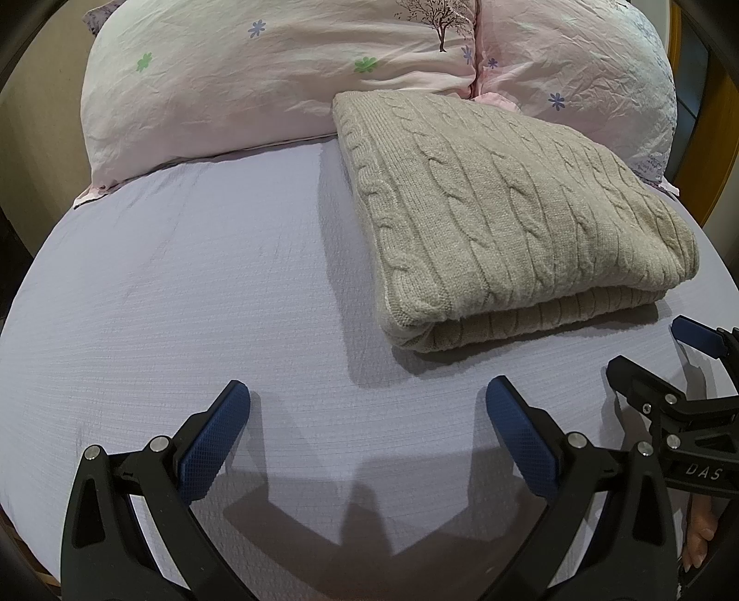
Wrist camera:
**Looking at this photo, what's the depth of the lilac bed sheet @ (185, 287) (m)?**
0.141

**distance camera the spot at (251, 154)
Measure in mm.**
226

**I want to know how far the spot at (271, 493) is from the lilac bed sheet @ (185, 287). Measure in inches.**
4.7

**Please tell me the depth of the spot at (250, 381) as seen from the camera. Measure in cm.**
11.2

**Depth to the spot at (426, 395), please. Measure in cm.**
10.9

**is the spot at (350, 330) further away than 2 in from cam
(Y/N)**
Y

